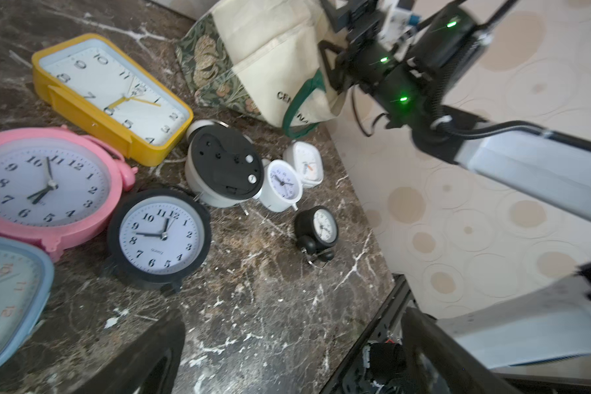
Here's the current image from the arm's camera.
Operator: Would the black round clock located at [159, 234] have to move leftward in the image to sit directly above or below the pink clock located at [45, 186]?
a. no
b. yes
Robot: b.
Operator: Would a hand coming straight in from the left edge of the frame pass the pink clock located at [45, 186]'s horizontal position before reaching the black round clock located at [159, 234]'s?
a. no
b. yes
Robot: b.
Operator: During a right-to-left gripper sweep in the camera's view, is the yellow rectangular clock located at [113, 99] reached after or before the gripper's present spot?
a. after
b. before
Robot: a.
